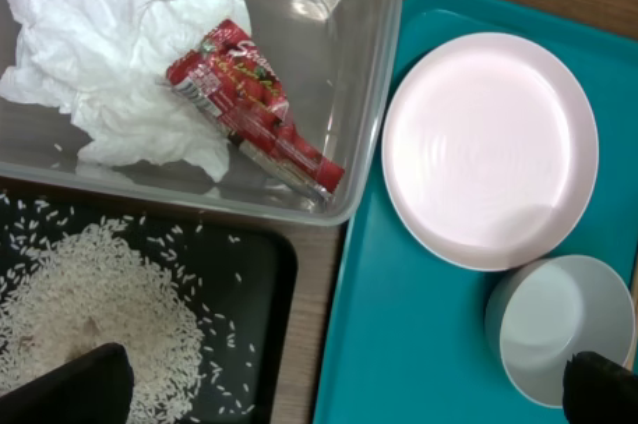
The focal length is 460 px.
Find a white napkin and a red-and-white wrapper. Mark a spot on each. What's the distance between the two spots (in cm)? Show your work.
White napkin: pixel (115, 13), depth ~ 28.7 cm
Red-and-white wrapper: pixel (224, 76), depth ~ 29.3 cm
Offset across the image ~ 7.9 cm
Depth offset = 29.3 - 28.7 = 0.6 cm
Total distance = sqrt(offset across the image**2 + depth offset**2) = sqrt(7.9**2 + 0.6**2) = 7.9 cm
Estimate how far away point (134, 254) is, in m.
0.323
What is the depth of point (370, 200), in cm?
35.8
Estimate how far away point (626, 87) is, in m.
0.403
